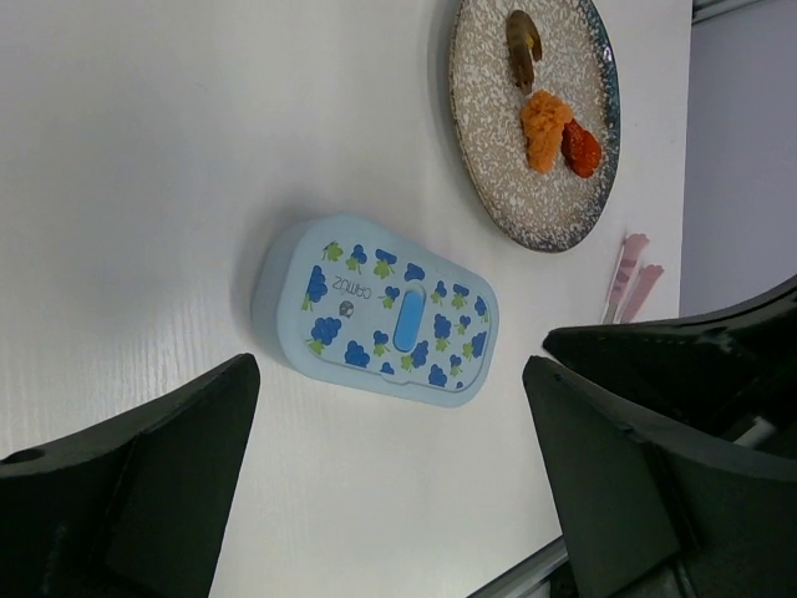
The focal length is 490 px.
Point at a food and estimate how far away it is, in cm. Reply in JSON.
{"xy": [546, 115], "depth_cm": 42.5}
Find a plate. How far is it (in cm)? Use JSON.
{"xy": [546, 212], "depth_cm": 48.3}
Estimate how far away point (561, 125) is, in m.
0.433
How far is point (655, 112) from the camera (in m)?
0.634
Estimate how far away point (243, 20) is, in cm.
28.9
